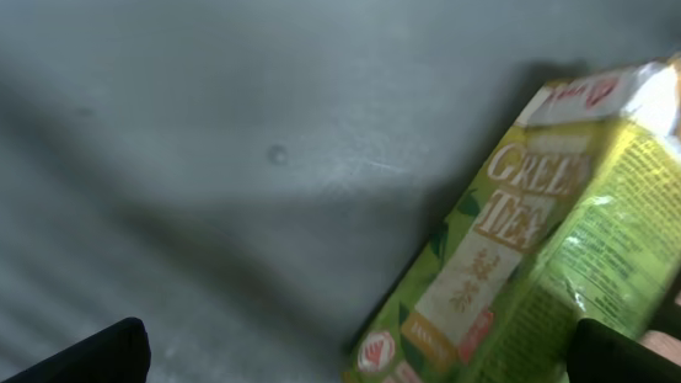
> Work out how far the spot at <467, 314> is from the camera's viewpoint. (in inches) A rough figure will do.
I'd say 4 inches.
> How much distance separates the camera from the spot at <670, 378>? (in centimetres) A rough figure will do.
It's 6 centimetres away.
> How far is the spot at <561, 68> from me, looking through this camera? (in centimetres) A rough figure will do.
About 15 centimetres from the camera.
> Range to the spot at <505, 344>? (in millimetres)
About 94 millimetres.
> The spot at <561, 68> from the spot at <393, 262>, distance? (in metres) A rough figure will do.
My estimate is 0.10 metres.
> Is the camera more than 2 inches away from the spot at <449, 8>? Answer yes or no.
yes
